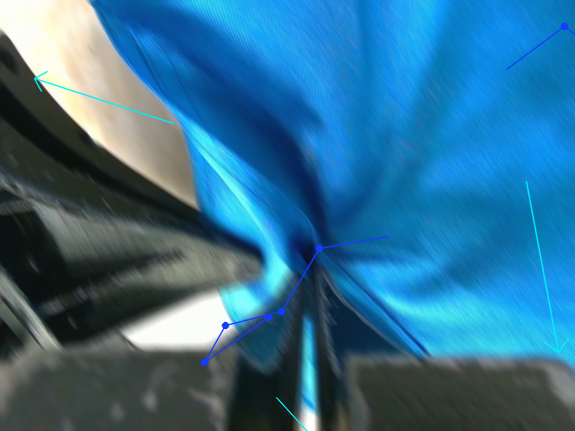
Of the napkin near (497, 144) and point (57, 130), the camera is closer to the napkin near (497, 144).
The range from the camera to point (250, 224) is one hundred fifty-seven millimetres.
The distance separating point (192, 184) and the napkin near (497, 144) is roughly one hundred twenty-six millimetres.
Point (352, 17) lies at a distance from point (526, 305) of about one hundred six millimetres.
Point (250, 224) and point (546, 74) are one hundred ten millimetres apart.
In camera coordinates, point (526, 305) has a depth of one hundred twenty-one millimetres.
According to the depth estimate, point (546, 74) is ninety-three millimetres from the camera.
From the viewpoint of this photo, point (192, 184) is one hundred eighty millimetres away.
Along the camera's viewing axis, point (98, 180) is one hundred forty-seven millimetres out.
